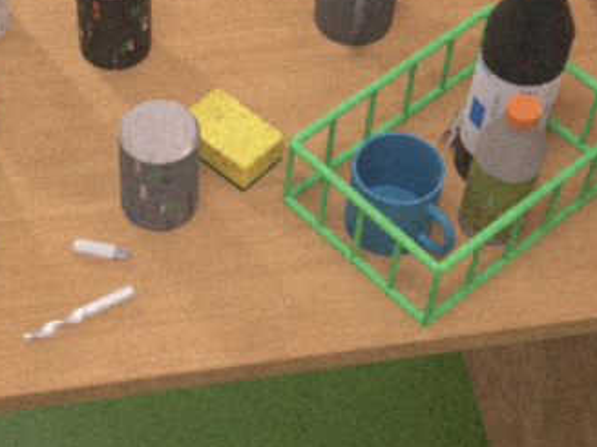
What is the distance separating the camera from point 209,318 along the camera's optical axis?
133.1cm

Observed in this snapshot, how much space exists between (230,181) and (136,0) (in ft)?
0.647

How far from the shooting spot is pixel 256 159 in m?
1.399

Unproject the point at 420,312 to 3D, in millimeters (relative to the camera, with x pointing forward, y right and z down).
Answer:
(1339, 110, 81)

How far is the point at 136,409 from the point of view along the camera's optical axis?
212.0cm

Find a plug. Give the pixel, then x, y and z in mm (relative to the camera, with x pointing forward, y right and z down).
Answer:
(101, 250), at (1356, -182, 25)

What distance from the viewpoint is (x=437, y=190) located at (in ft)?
4.382

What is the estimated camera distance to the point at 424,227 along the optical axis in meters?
1.369

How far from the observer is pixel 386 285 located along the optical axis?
1354mm

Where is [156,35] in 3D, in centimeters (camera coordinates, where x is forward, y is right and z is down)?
(153.4, -14.7, -19.4)

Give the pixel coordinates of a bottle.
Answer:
(502, 168)

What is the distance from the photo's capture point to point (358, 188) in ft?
4.391

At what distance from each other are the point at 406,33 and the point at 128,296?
43.7cm

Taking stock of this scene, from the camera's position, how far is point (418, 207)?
133.3 cm
